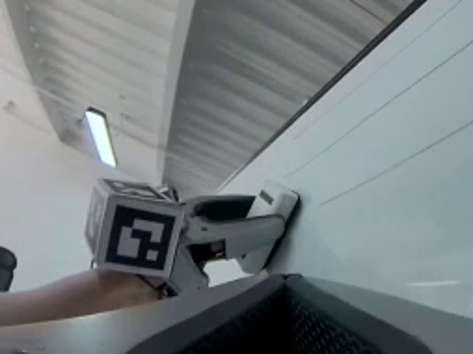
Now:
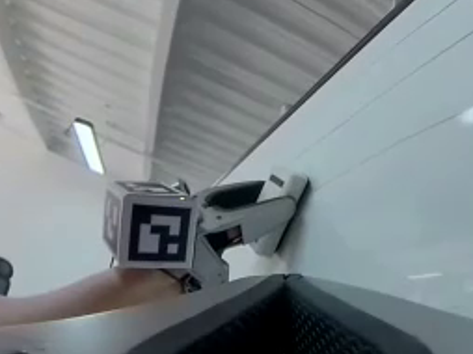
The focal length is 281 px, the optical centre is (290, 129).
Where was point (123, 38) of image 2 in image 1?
[139, 24]
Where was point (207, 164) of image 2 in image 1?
[221, 160]
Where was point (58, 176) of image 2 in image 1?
[69, 168]
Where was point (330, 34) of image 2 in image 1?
[358, 20]
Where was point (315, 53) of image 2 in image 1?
[341, 40]
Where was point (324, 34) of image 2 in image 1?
[352, 20]
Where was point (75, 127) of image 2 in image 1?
[87, 118]
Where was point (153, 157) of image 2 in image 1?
[167, 151]
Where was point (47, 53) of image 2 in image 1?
[61, 40]
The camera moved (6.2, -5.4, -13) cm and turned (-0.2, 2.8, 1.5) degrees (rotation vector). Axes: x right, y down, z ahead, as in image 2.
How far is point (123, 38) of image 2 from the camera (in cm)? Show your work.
Match in image 1: (139, 24)
Lens distortion: too large to triangulate
Estimated depth ≈ 200.6 cm
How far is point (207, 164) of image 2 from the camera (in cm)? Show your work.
Match in image 1: (221, 160)
Lens distortion: small
Without the rotation = (221, 160) rotated by (0.2, -2.8, -1.5) degrees = (207, 161)
Disparity in y = 161 − 164 = -3 px, too small to triangulate
Estimated depth ≈ 338.5 cm
